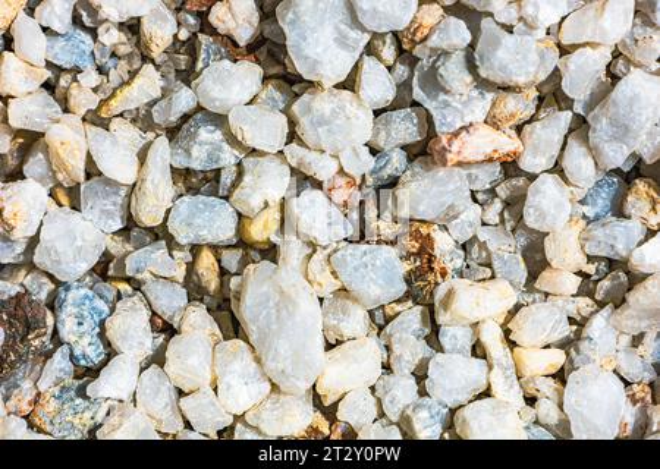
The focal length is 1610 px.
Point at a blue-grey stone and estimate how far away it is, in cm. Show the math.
Pixel: (81, 323)
Edges: (72, 283), (90, 367)
Apparent size = sqrt((90 - 72)^2 + (367 - 283)^2) = 86 px
True size: about 1.4 cm
Depth = focal length * true size / apparent size = 1610 * 1.4 / 86 = 26.2 cm
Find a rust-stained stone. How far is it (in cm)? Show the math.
Pixel: (475, 145)
Edges: (429, 148), (521, 142)
Apparent size = sqrt((521 - 429)^2 + (148 - 142)^2) = 92 px
True size: about 1.5 cm
Depth = focal length * true size / apparent size = 1610 * 1.5 / 92 = 26.2 cm
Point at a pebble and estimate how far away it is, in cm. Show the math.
Pixel: (283, 326)
Edges: (261, 261), (304, 392)
Apparent size = sqrt((304 - 261)^2 + (392 - 261)^2) = 138 px
True size: about 2.2 cm
Depth = focal length * true size / apparent size = 1610 * 2.2 / 138 = 25.7 cm
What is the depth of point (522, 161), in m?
0.27
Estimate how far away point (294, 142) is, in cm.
26.8
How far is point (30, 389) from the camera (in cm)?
26.2
